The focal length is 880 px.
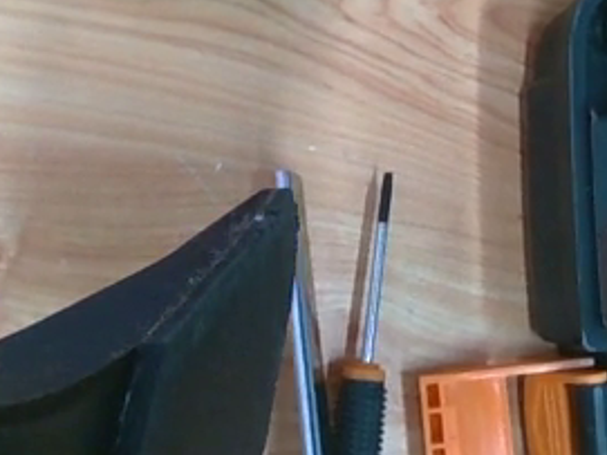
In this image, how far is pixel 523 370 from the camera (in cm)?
23.2

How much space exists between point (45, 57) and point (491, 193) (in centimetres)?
12.4

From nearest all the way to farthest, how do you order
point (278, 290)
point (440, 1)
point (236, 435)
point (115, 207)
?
1. point (236, 435)
2. point (278, 290)
3. point (115, 207)
4. point (440, 1)

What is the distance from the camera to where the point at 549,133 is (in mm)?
234

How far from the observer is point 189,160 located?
0.23 meters

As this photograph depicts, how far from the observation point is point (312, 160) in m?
0.23

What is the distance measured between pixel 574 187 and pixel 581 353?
4.5cm

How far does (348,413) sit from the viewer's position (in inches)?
8.81

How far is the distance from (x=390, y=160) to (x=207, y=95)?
53 millimetres

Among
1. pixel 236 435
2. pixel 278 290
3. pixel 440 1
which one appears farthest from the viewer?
pixel 440 1

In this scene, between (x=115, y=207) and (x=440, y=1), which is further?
(x=440, y=1)

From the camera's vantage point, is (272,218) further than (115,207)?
No

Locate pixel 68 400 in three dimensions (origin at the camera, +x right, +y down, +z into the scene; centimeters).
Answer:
(-1.7, 1.2, 7.0)

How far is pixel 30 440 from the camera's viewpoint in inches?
2.52

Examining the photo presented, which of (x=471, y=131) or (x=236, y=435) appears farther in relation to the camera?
(x=471, y=131)

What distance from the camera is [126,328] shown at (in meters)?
0.09

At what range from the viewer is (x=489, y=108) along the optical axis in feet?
0.83

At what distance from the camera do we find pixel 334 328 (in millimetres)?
234

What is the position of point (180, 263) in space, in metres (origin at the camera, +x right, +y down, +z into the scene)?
(-0.015, 0.004, 0.115)

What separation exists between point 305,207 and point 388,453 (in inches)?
2.67

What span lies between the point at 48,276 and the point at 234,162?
51mm

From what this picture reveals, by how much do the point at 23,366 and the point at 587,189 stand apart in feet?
0.56

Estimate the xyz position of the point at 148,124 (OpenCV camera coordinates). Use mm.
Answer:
(-37, -26, 222)
